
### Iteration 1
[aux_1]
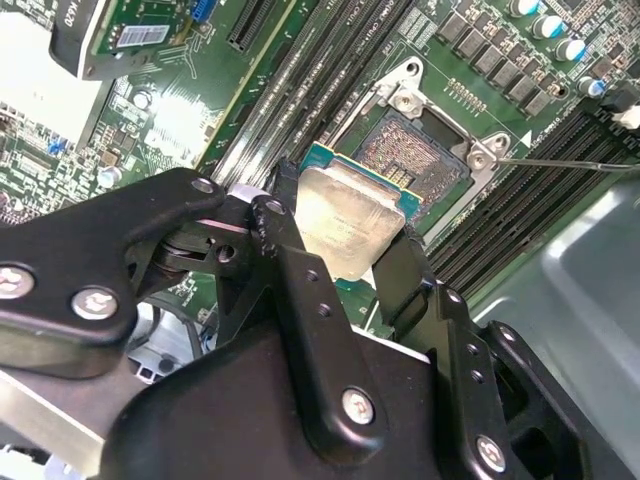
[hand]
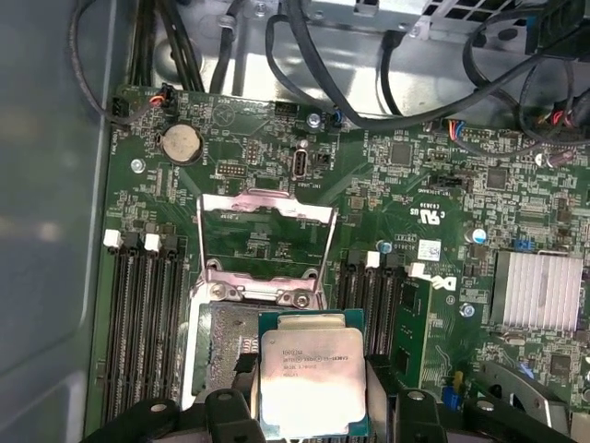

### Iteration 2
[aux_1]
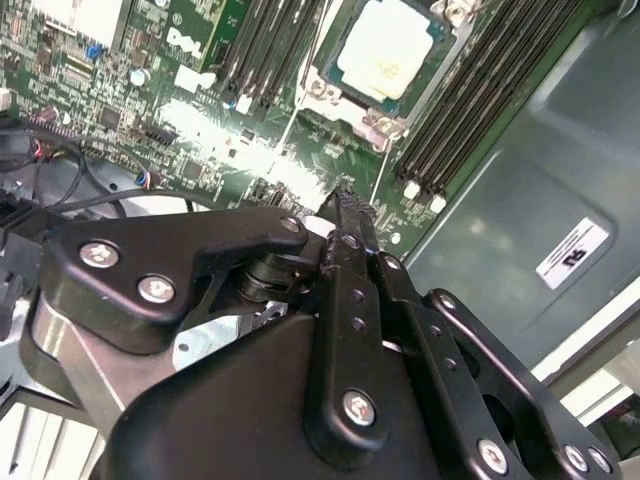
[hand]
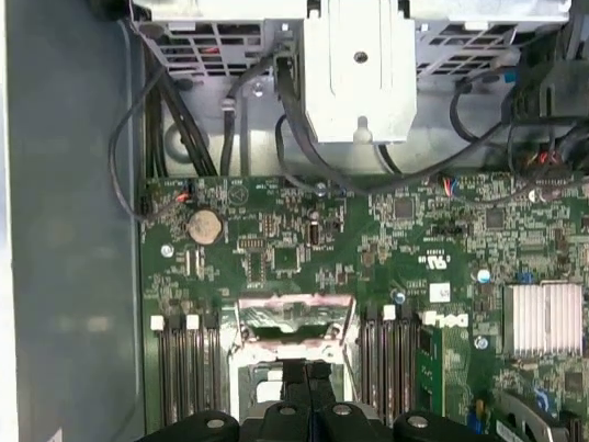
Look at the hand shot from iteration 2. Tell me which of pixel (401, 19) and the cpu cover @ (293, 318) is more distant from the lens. the cpu cover @ (293, 318)
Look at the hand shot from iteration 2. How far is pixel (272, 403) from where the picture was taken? roughly 0.118 m
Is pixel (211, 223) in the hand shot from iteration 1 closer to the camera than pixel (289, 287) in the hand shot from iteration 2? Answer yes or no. yes
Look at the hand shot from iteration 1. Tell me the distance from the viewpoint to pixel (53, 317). roughly 0.167 m
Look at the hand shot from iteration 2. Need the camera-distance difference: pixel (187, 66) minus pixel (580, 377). roughly -0.039 m
